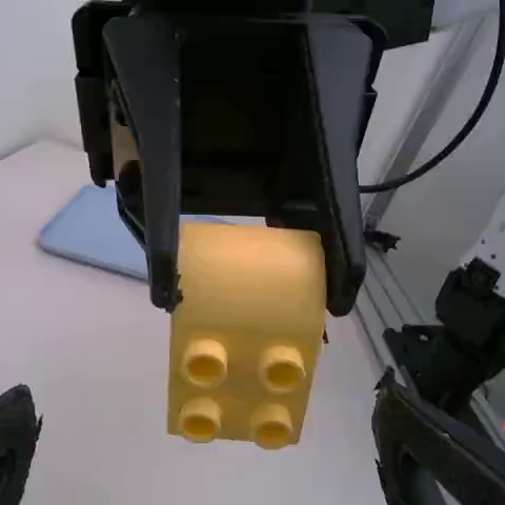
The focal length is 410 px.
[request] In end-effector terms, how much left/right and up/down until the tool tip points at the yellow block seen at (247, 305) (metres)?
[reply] right by 0.008m, up by 0.027m
